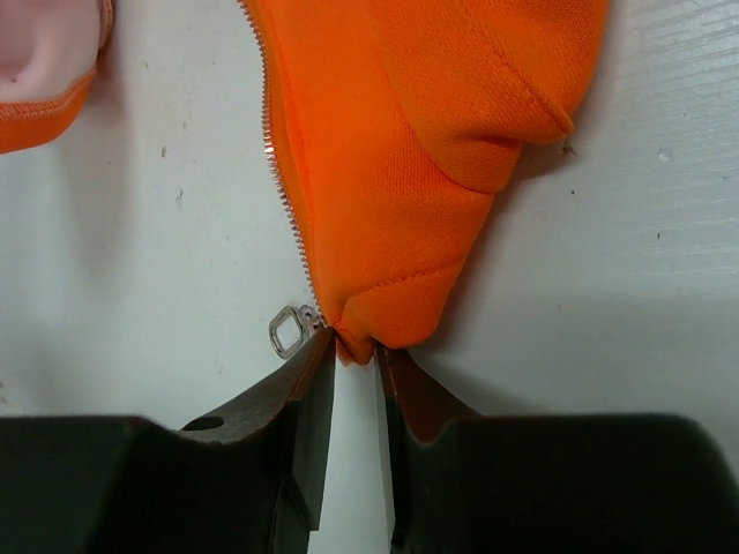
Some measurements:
[request] What's nearer the camera in this picture, the spot at pixel [714, 315] or the spot at pixel [372, 341]?
[reply] The spot at pixel [714, 315].
[request] Depth to the spot at pixel [464, 376], please.
[reply] 13.3 centimetres.
[request] What's the depth to the spot at pixel [498, 245]?
[reply] 12.2 centimetres.
